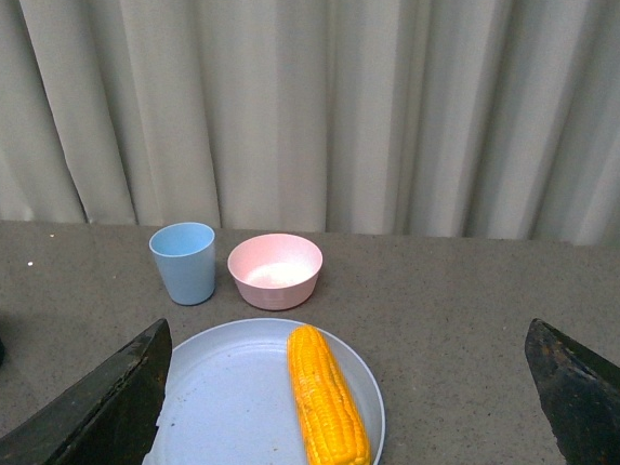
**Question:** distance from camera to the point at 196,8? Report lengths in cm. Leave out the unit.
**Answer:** 54.4

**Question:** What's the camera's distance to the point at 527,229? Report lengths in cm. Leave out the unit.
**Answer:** 68.5

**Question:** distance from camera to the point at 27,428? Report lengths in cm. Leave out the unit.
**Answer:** 6.5

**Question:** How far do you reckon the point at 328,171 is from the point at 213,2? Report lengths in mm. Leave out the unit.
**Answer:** 279

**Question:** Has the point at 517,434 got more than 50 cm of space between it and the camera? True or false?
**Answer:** false

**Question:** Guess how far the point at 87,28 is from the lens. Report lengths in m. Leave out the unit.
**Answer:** 0.558

